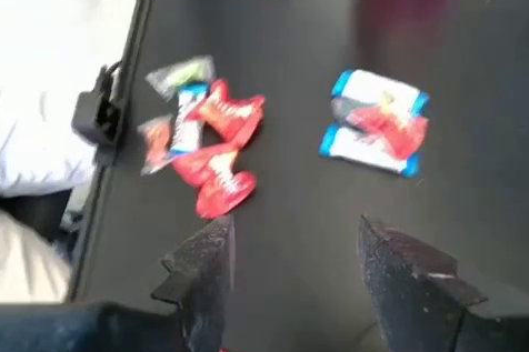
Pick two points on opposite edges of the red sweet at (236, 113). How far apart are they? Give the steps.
Actual span ≈ 6.1 cm
Endpoints: (206, 97), (257, 125)
Span in the image = √((257 - 206)² + (125 - 97)²) = 58 px
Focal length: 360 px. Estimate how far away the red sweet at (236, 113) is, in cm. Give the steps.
Depth = focal length × actual span / span in the image = 360 × 6.1 / 58 = 37.9 cm
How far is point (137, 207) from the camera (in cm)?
38.0
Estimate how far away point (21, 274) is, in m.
0.577
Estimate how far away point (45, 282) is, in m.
0.590
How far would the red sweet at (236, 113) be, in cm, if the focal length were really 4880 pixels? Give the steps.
Depth = focal length × actual span / span in the image = 4880 × 6.1 / 58 = 513.2 cm
